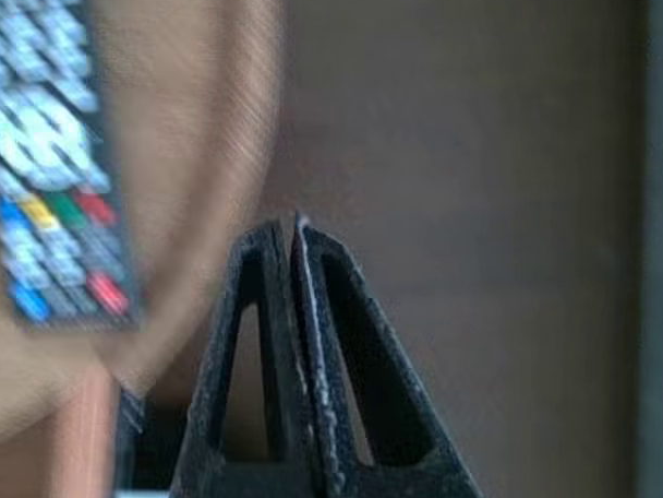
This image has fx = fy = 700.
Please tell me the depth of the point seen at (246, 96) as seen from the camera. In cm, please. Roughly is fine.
27 cm

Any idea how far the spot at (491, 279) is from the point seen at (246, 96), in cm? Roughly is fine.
66 cm

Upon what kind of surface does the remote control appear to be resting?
A rounded, light brown surface

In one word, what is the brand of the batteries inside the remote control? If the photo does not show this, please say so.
Unknown

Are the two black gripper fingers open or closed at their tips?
Closed, or nearly so

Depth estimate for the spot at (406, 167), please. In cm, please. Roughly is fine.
85 cm

